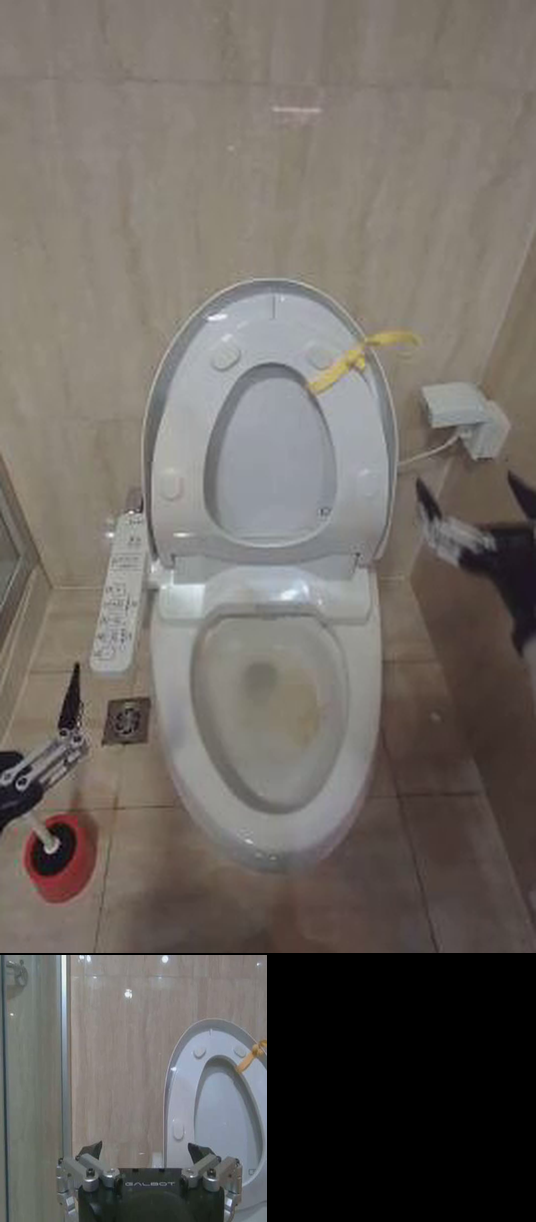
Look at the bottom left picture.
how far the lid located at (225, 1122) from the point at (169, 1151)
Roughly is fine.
That's roughly 22 centimeters.

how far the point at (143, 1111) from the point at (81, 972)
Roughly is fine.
That's roughly 57 centimeters.

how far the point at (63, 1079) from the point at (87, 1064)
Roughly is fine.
That's roughly 12 centimeters.

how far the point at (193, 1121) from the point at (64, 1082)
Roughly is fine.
That's roughly 58 centimeters.

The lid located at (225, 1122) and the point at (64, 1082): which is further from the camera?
That would be the point at (64, 1082).

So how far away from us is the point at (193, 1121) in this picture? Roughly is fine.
Depth: 54 centimeters.

